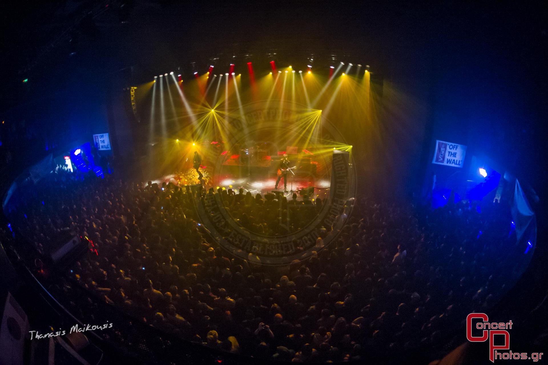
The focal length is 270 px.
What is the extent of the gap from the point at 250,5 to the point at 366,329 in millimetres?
7498

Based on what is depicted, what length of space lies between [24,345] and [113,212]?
11.8ft

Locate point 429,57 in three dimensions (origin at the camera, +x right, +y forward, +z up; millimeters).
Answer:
(5214, 9094, 4172)

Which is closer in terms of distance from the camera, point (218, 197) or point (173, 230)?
point (173, 230)

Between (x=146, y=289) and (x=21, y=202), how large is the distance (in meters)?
6.48

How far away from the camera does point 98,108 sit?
526 inches

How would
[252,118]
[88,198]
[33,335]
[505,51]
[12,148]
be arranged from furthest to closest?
[252,118], [12,148], [88,198], [505,51], [33,335]

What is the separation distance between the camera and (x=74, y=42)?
25.9ft

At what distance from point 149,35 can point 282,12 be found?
4.22 meters

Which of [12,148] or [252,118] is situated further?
[252,118]

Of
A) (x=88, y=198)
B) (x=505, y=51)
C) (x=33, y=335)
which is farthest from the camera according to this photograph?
(x=88, y=198)

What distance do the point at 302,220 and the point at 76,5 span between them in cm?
742

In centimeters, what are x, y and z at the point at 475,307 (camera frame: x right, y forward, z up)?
(296, 399, -183)

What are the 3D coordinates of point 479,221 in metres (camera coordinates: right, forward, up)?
(4.81, 6.36, -0.91)

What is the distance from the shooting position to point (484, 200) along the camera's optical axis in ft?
28.3

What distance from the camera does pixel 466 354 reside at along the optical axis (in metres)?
2.84

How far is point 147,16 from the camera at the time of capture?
25.1 feet

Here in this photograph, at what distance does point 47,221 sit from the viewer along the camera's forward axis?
637 centimetres

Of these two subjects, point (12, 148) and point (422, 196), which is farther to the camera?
point (422, 196)

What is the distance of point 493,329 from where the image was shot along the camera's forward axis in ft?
11.5

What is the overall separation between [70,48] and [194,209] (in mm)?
6324

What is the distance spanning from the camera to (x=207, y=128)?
19.8m

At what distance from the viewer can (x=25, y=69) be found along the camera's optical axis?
26.1ft
